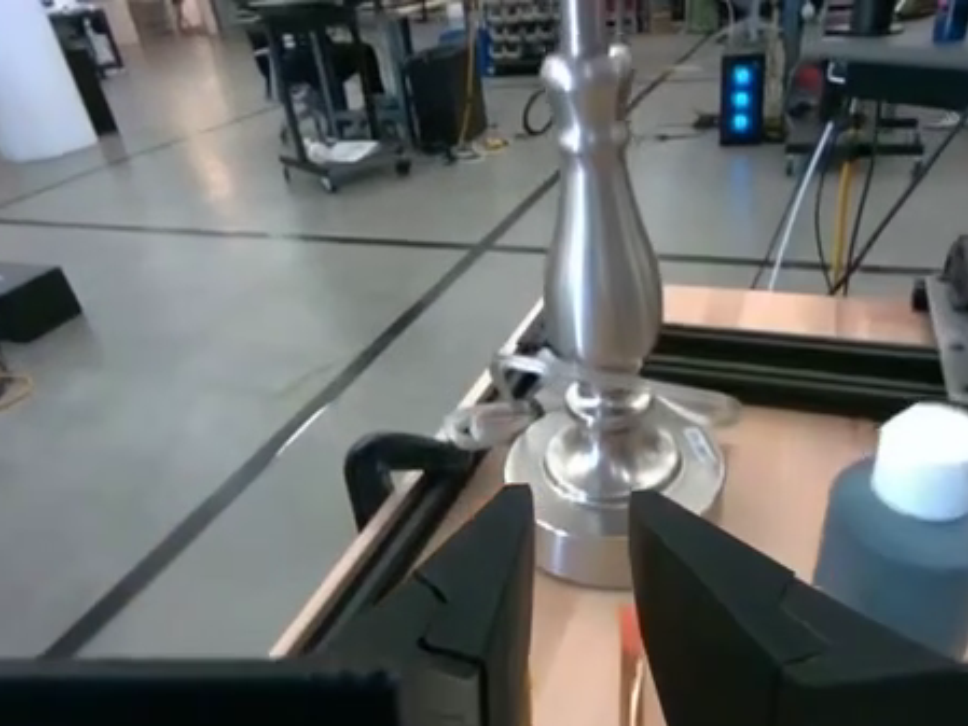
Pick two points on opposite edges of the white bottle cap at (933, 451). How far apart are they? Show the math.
Actual size: about 3.3 cm
Edge pixels: (920, 518), (942, 406)
Size in pixels = sqrt((942 - 920)^2 + (518 - 406)^2) = 114 px
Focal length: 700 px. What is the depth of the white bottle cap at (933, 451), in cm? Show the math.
Distance from the camera = focal length * actual size / size in pixels = 700 * 3.3 / 114 = 20.3 cm
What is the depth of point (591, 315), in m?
0.326
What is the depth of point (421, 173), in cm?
392.2
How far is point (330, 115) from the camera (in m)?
3.877
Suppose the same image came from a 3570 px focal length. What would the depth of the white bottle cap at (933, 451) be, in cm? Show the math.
Distance from the camera = focal length * actual size / size in pixels = 3570 * 3.3 / 114 = 103.3 cm
